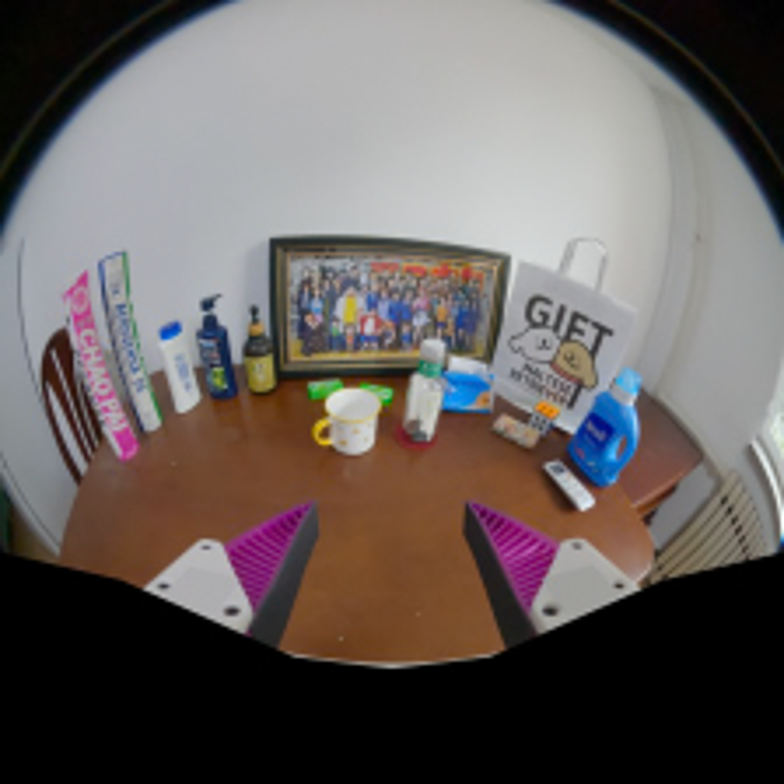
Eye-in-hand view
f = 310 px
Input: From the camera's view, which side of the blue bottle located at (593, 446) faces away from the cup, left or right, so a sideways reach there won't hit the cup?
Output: right
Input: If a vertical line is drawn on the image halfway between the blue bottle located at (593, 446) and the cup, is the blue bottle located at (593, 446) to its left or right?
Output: right
